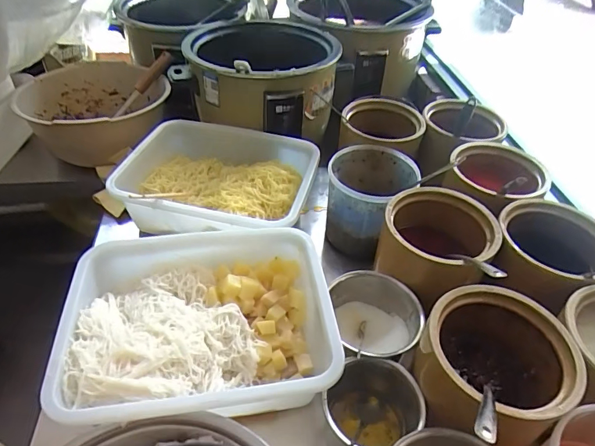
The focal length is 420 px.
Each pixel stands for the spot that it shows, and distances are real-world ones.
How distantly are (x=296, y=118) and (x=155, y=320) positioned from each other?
0.498 m

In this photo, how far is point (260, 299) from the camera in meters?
0.641

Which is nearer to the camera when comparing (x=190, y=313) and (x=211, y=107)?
(x=190, y=313)

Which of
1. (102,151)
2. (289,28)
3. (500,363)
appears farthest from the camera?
(289,28)

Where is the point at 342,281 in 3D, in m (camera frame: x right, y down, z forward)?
(0.067, 0.087, 0.633)

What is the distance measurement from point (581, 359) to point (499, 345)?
0.107 metres

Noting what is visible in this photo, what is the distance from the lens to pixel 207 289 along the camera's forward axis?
635 millimetres

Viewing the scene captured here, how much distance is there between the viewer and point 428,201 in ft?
2.200

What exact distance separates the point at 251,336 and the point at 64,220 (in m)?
0.900

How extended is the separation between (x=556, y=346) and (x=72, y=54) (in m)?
1.172

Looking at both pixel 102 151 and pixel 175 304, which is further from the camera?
pixel 102 151

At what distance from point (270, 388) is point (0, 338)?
1.197 m

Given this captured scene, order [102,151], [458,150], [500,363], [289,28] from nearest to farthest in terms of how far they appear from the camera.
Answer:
1. [500,363]
2. [458,150]
3. [102,151]
4. [289,28]

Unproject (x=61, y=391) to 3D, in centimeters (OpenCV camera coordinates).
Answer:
(-26.3, 18.8, 47.1)

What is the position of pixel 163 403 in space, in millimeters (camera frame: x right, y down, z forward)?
(-144, 194, 454)

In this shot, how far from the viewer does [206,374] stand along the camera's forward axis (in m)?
0.555

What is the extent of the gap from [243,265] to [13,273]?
0.949 metres

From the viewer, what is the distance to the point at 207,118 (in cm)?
94.0

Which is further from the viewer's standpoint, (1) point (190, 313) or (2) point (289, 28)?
(2) point (289, 28)

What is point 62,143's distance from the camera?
90.6 cm

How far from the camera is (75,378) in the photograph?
1.574ft

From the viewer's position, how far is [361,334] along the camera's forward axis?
63.6 cm

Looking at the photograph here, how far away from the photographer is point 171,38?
0.932m
